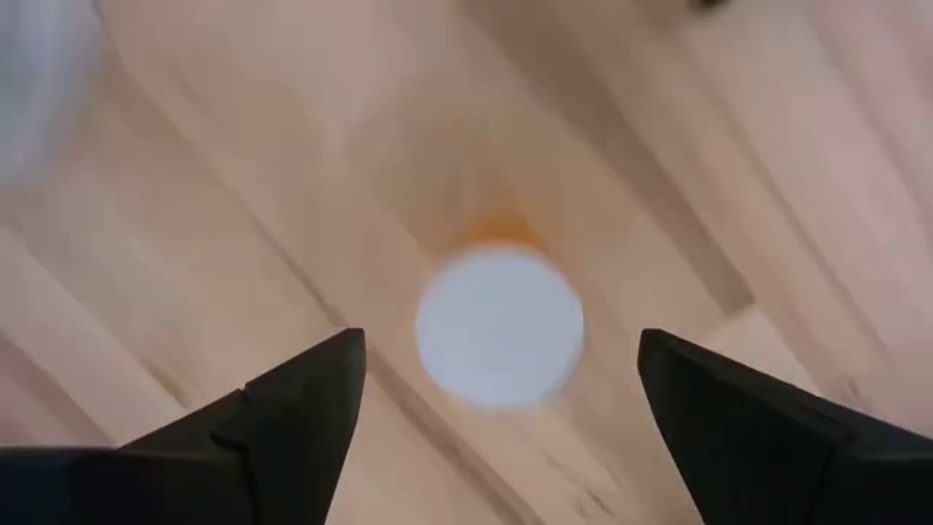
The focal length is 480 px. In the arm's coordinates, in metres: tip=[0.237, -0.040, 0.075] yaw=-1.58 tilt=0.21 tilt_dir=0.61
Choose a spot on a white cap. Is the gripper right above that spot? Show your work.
White cap: pixel (500, 314)
Going straight down, the gripper lands at: (511, 322)
Gap right in the image ≈ -0.003 m
Gap up in the image ≈ 0.002 m
Image right, in the arm's axes = (cos(yaw), sin(yaw)) = (cos(-1.58), sin(-1.58)) = (-0.009, -1.000)
Image up, in the arm's axes = (-sin(yaw), cos(yaw)) = (1.000, -0.009)
Move = gap right × image right + gap up × image up = -0.003 × (-0.009, -1.000) + 0.002 × (1.000, -0.009) = (0.002, 0.003) m
New position = tip + move = (0.237, -0.040) + (0.002, 0.003) = (0.239, -0.037) m
Distance to move = √(0.002² + 0.003²) = 0.004 m
Lined up (within 0.02 m)? 0.004 < 0.02, so yes
